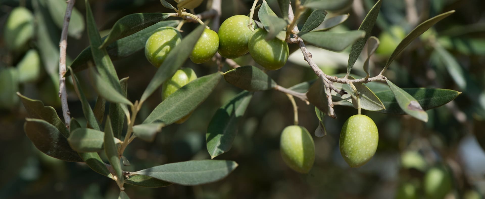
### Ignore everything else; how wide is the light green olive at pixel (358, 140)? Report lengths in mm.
16 millimetres

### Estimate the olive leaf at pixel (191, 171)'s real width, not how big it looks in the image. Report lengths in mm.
10 millimetres

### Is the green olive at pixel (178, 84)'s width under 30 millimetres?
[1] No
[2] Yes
2

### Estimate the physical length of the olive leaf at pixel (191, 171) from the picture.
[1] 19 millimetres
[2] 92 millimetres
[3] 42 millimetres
3

